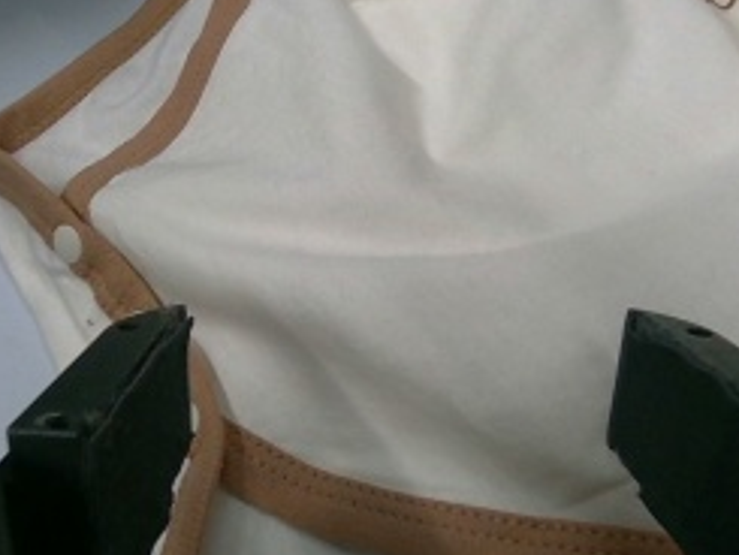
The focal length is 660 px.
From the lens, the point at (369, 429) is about 5 inches away.
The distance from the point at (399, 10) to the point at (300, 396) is 5 inches.
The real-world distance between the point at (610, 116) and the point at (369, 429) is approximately 4 inches.
